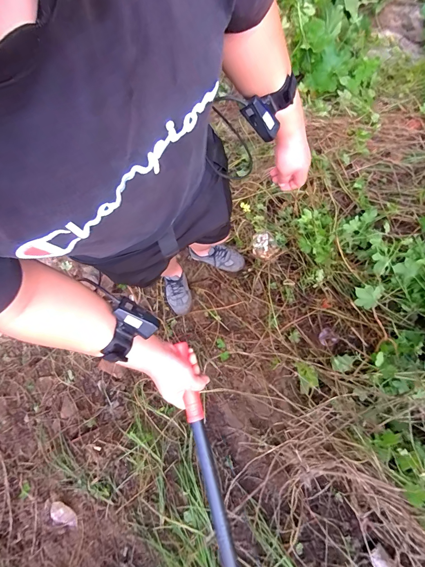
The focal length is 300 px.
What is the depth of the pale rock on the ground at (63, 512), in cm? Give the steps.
Edges: (50, 515), (76, 515)
Physical size ≈ 9.5 cm
Size in the image = 76 - 50 = 26 px
Distance = focal length × physical size / size in the image = 300 × 9.5 / 26 = 109.6 cm
